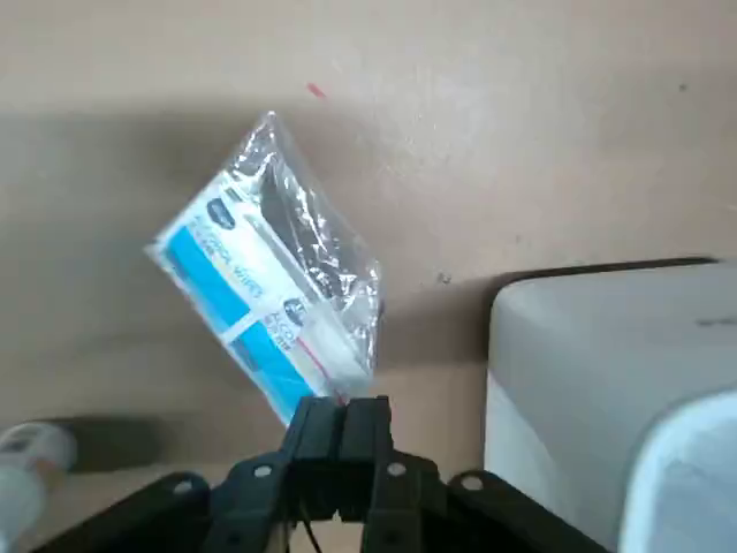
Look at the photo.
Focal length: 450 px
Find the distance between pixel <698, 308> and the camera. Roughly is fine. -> Pixel <698, 308> sits about 16 cm away.
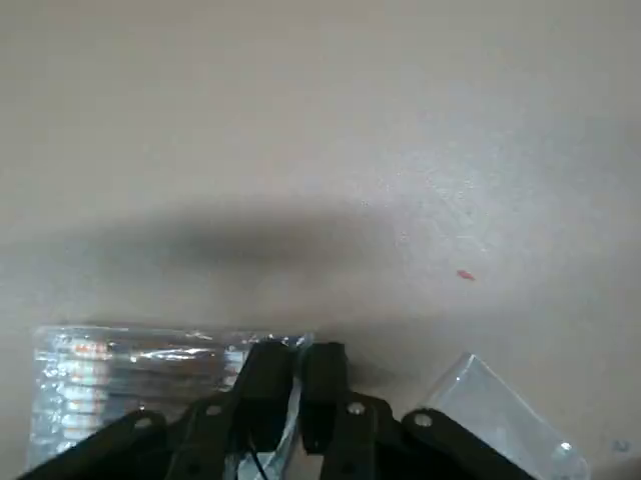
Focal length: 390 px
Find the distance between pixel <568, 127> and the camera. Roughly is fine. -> Pixel <568, 127> sits about 16 cm away.
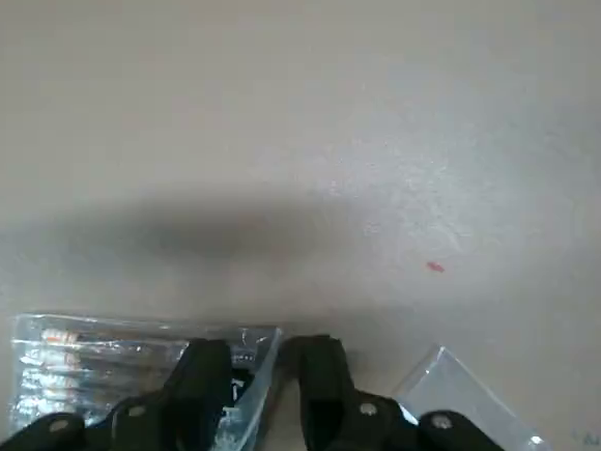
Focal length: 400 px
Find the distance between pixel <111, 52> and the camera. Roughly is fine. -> Pixel <111, 52> sits about 17 cm away.
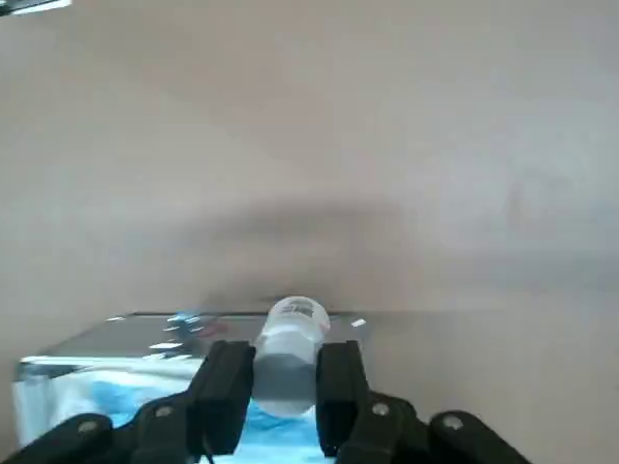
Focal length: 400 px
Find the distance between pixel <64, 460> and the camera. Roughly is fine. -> Pixel <64, 460> sits about 8 cm away.
